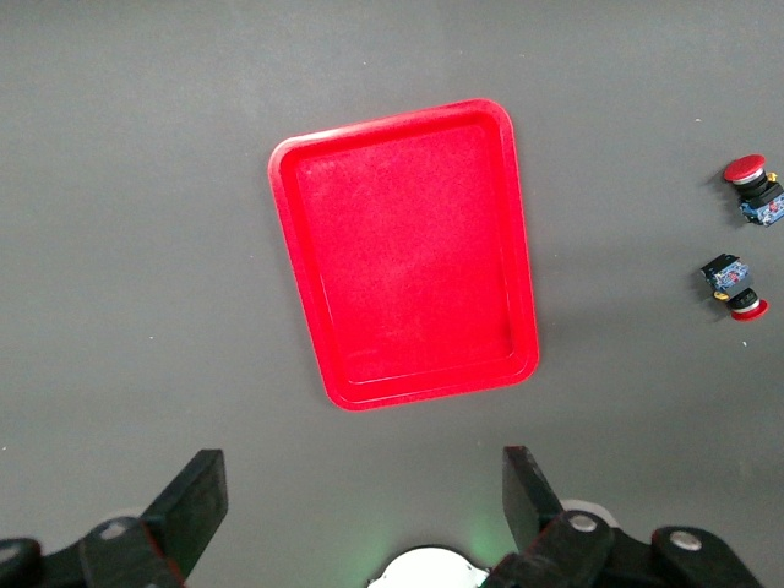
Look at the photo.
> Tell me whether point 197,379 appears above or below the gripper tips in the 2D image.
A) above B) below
A)
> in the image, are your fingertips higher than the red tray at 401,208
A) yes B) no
B)
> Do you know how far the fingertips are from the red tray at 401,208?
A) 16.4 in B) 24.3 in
A)
